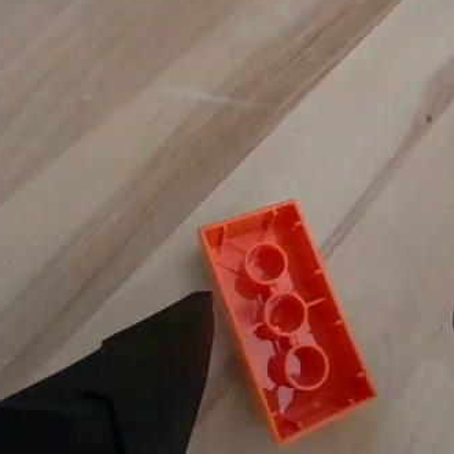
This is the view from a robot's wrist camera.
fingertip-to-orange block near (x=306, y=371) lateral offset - 0.7 cm left
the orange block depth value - 12.8 cm
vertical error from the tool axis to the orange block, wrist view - 2.7 cm down
